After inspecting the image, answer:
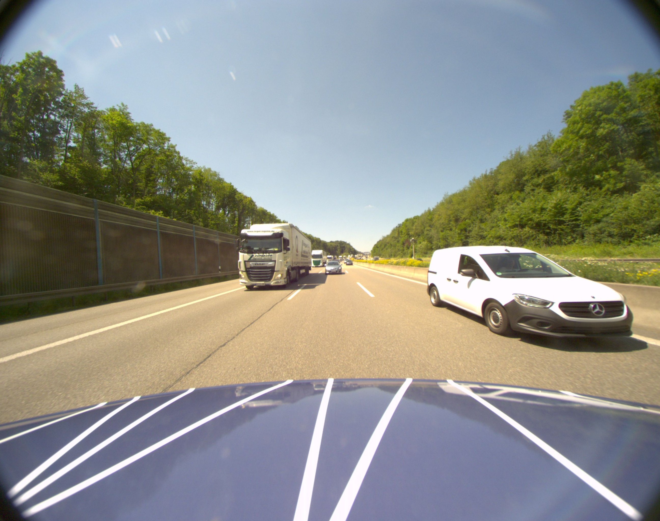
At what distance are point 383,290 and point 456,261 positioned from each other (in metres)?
5.83

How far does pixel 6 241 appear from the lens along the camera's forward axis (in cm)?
828

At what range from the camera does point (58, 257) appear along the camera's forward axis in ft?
32.2

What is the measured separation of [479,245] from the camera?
48991mm

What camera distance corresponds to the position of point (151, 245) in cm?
1496

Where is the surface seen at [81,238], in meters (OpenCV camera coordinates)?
(-11.61, -1.14, 10.79)

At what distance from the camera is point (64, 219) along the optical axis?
10.1 metres

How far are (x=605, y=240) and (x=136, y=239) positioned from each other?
4573 centimetres

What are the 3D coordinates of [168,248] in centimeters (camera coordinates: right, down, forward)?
(-1152, -101, 1640)

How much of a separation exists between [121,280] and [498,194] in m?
71.3

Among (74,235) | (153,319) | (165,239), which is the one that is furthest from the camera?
(165,239)

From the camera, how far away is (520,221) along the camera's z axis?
41.8m

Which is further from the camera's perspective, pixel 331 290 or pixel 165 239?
pixel 165 239

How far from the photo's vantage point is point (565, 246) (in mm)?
30095

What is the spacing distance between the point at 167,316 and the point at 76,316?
3.64 m

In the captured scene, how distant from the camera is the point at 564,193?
34.4 metres

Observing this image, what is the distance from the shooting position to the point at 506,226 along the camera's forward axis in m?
44.6

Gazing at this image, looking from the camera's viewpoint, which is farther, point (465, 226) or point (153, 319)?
point (465, 226)

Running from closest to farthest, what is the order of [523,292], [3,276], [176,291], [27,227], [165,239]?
1. [523,292]
2. [3,276]
3. [27,227]
4. [176,291]
5. [165,239]

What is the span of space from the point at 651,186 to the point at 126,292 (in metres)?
49.5

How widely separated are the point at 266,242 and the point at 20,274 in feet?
29.9

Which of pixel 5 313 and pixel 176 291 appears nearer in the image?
pixel 5 313

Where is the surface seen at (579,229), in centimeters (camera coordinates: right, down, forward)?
(3471, -463, 3235)
